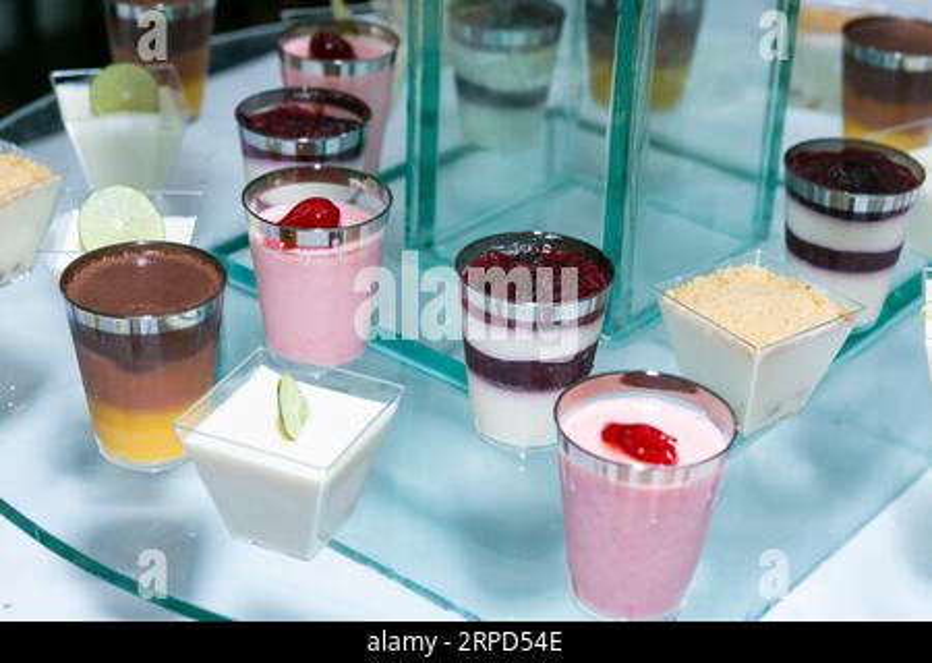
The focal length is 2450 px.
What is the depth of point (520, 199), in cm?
106.3
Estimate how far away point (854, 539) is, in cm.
84.8
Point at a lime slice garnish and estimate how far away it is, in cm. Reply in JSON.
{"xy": [119, 218], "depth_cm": 92.7}
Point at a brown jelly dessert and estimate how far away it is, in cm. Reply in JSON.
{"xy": [143, 342], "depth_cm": 83.8}
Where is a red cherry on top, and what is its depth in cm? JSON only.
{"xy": [641, 442], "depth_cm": 78.4}
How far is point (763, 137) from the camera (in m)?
1.048
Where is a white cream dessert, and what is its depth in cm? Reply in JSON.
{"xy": [286, 467], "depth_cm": 79.7}
